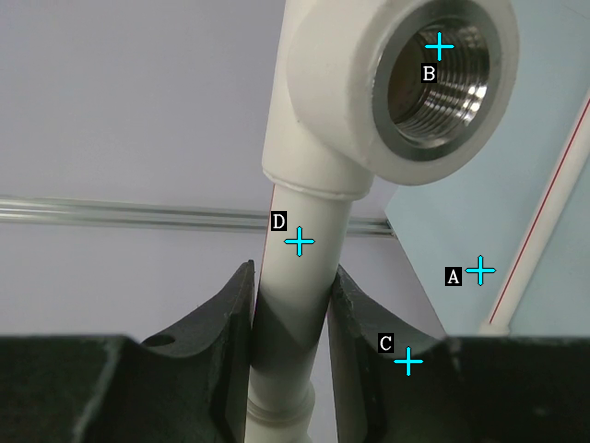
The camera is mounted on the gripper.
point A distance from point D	50.1 centimeters
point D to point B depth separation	2.6 centimeters
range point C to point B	6.8 centimeters
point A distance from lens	52.3 centimeters
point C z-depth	4.4 centimeters
